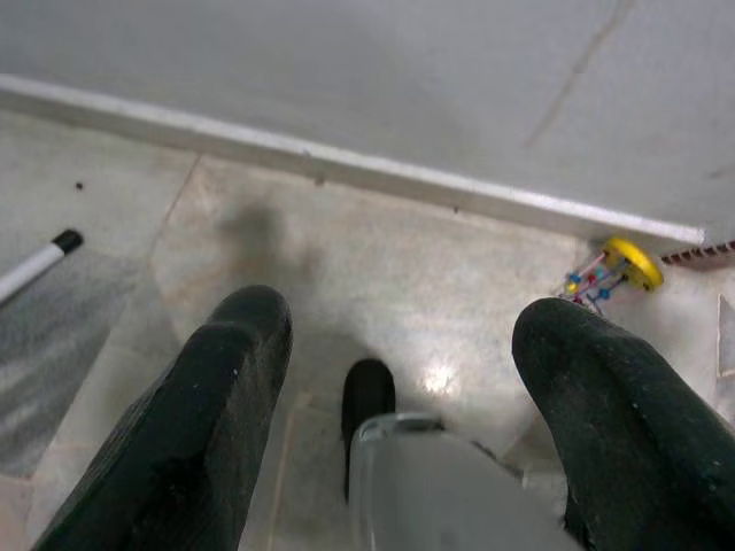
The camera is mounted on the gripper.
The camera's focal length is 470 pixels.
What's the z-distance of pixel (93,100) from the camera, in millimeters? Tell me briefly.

Roughly 608 mm from the viewpoint.

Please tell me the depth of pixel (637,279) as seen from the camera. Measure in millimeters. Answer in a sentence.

It's about 626 mm away.

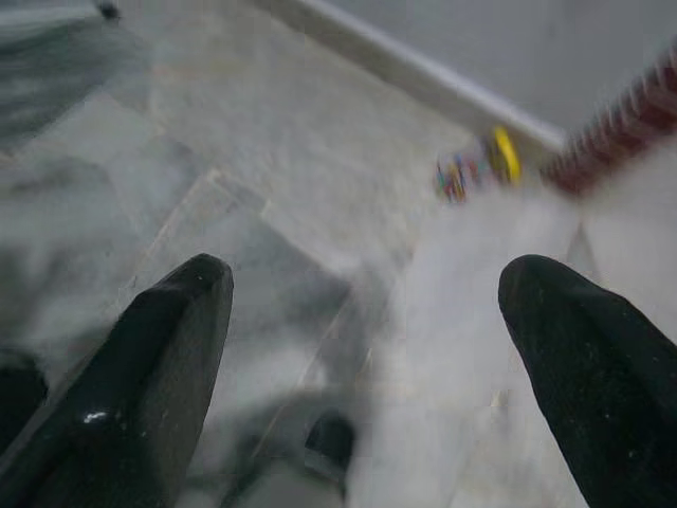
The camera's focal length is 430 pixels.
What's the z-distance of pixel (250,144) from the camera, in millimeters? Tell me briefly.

Roughly 757 mm from the viewpoint.

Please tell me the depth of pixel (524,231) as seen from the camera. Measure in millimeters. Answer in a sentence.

It's about 682 mm away.

